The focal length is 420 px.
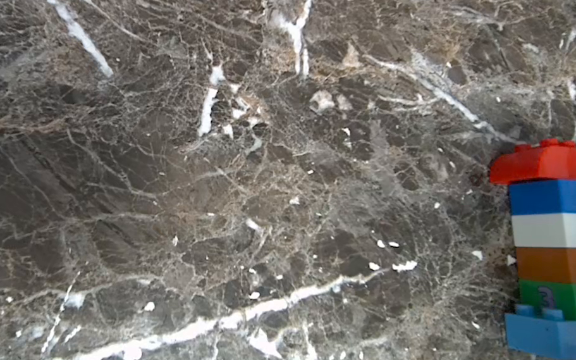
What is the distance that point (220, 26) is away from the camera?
0.761 ft

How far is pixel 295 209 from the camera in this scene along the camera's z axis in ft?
0.794

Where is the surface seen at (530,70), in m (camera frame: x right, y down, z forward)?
(0.171, -0.077, 0.357)

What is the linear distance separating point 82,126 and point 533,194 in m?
0.279

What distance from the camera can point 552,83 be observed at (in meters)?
0.367

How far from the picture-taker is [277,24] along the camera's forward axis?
0.251m

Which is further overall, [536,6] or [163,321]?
[536,6]

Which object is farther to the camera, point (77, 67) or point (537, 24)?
point (537, 24)

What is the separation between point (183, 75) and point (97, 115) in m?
0.050

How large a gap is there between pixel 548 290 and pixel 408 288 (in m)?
0.090

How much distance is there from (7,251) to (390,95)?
23.3 cm

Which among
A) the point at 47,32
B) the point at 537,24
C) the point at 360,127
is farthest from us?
the point at 537,24

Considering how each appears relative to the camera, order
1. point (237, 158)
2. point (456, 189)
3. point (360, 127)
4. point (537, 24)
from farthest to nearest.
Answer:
point (537, 24) → point (456, 189) → point (360, 127) → point (237, 158)

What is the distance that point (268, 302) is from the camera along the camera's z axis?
0.744 feet

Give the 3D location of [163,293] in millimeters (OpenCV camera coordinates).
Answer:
(-62, 51, 199)

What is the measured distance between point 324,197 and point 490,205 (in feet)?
0.416

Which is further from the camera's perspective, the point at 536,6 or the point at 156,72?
the point at 536,6

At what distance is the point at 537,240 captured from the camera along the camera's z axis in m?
0.309

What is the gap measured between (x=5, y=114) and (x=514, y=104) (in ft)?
1.089

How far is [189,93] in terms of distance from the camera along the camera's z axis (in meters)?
0.218

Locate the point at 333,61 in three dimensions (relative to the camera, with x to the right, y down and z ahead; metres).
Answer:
(0.024, -0.069, 0.268)

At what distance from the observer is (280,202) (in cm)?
23.8

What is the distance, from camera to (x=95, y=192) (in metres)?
0.188
